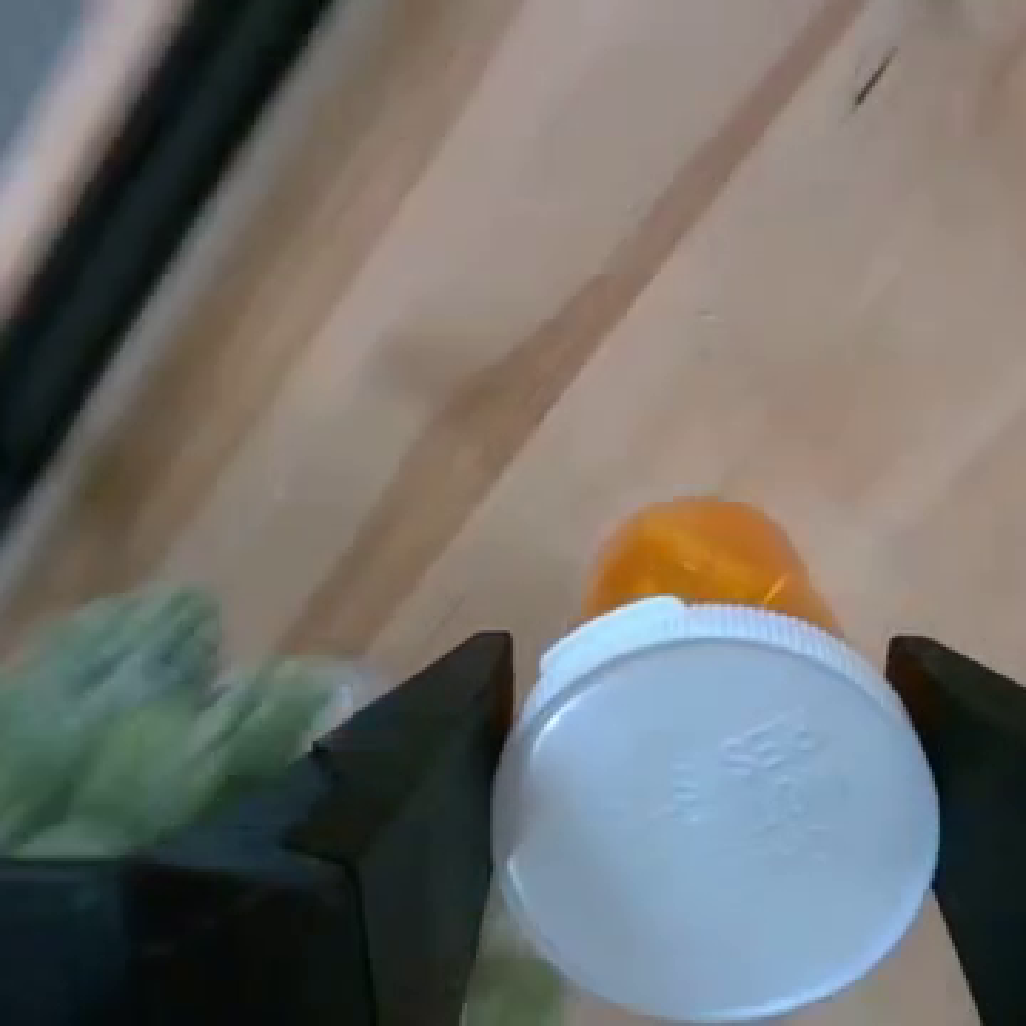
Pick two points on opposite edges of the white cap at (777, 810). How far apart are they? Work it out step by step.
Real size ≈ 4.3 cm
Endpoints: (494, 810), (939, 810)
Size in pixels = 939 - 494 = 445 px
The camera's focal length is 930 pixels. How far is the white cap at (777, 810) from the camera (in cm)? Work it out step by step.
Depth = focal length * real size / size in pixels = 930 * 4.3 / 445 = 9.0 cm
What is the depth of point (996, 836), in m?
0.08
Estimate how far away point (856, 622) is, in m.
0.23
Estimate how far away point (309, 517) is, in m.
0.23
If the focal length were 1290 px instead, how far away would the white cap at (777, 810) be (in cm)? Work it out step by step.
Depth = focal length * real size / size in pixels = 1290 * 4.3 / 445 = 12.5 cm
